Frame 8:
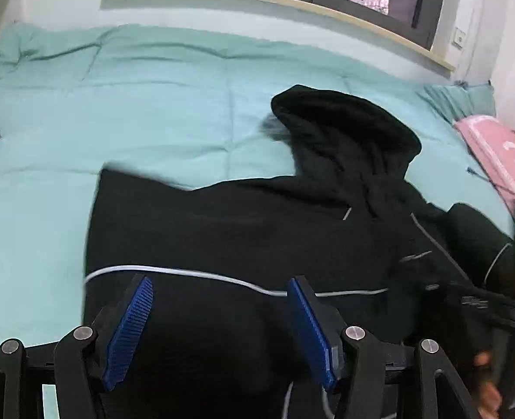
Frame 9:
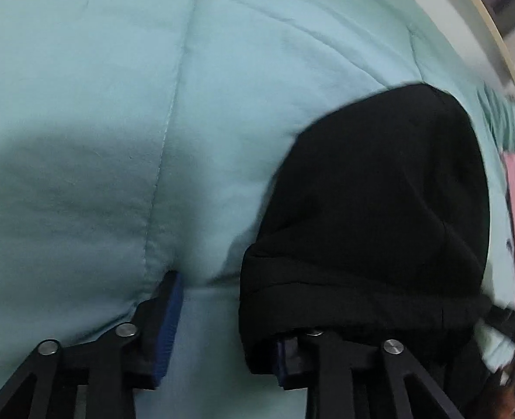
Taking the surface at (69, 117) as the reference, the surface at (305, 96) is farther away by 0.08m.
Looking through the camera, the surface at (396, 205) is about 0.13m away.
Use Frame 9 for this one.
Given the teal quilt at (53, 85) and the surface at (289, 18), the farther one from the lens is the surface at (289, 18).
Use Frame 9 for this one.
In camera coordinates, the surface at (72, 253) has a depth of 0.08m.
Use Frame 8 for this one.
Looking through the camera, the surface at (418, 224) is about 0.34m away.
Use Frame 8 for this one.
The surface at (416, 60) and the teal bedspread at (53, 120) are 1.20m apart.
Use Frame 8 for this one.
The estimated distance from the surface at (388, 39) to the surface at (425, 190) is 0.67m.
